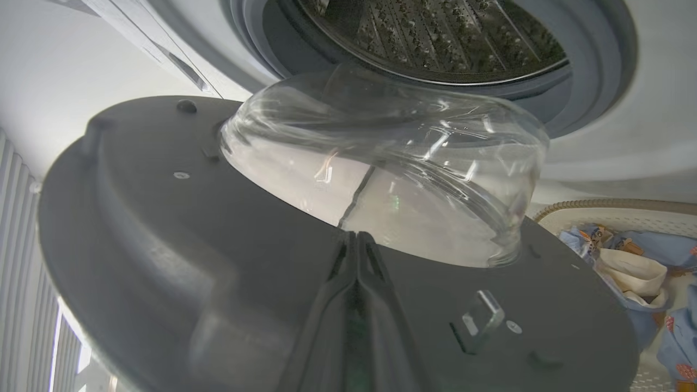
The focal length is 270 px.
**Give an estimate of the distance between the point at [607, 202] and the point at [578, 161]. [inches]**
4.8 inches

**Depth of the point at [247, 77] minus depth of the point at [590, 96]? [inches]**
7.4 inches

**Range to the point at [201, 37]? [inches]**
11.1 inches

**Figure out whether the point at [578, 161] or the point at [396, 62] is nearer the camera.**
the point at [578, 161]

**What's the z-distance of the point at [607, 202] from the camera? [inches]**
13.9 inches

**Find the distance between the point at [396, 62] and the point at [247, 77]. [inches]**
8.2 inches

**For this image, determine the depth of the point at [625, 66]. [inches]**
5.1 inches

**Please give distance of the point at [590, 96] from the point at [625, 66]. [inches]**
1.6 inches

